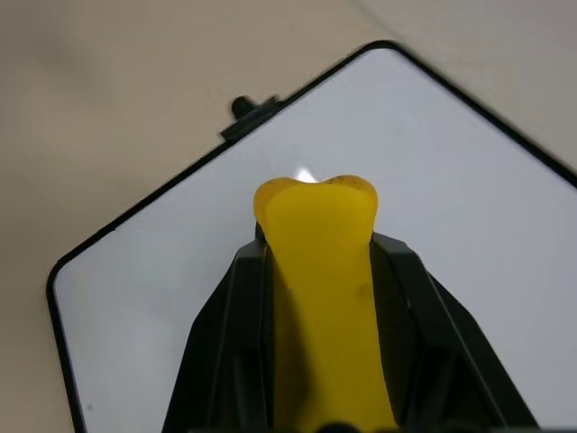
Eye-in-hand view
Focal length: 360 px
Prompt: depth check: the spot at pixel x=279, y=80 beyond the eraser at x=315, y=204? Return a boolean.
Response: true

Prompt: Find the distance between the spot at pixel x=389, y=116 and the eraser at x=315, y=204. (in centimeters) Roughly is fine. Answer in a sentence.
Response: Measured in 3D, the distance from the spot at pixel x=389, y=116 to the eraser at x=315, y=204 is 7 centimeters.

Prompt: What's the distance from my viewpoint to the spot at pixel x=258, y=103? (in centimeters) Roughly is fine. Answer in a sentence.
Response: The spot at pixel x=258, y=103 is at a depth of 17 centimeters.

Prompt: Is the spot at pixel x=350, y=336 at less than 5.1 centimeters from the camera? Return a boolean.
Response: false

